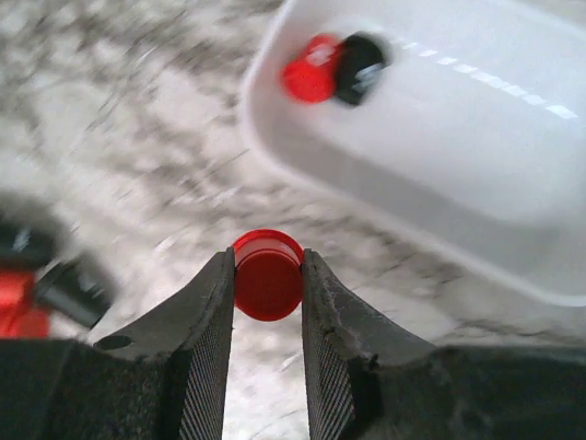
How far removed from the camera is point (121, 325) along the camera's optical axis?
11.30 inches

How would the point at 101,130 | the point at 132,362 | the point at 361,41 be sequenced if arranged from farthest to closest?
the point at 101,130 > the point at 361,41 > the point at 132,362

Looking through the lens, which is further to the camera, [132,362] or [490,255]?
[490,255]

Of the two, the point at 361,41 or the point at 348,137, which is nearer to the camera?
the point at 361,41

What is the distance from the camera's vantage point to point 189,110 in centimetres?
31.4

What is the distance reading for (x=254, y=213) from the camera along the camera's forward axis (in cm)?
30.3

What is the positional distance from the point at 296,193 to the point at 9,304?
0.661ft

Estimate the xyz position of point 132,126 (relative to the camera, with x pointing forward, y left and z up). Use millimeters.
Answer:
(311, 119, 69)

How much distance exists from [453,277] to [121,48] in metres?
0.297

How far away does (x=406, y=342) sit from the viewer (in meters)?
0.076

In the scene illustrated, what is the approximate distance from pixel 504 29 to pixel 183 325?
290mm

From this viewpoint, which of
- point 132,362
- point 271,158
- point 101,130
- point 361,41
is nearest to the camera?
point 132,362

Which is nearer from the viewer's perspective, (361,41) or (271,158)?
(271,158)

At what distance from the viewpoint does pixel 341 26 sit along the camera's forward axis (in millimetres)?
318

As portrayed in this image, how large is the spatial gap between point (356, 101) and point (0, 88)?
0.880ft

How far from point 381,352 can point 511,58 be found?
0.972 feet

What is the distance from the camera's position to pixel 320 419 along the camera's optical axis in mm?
90

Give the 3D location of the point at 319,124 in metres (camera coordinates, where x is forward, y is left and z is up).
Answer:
(0.311, -0.019, 0.069)

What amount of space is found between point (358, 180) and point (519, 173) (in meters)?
0.115

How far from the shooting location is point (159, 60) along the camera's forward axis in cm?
32.0

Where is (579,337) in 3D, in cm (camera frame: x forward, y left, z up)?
(29.5, -19.2, -7.9)

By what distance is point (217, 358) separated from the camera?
9.2 centimetres

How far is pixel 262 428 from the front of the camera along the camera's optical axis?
279mm
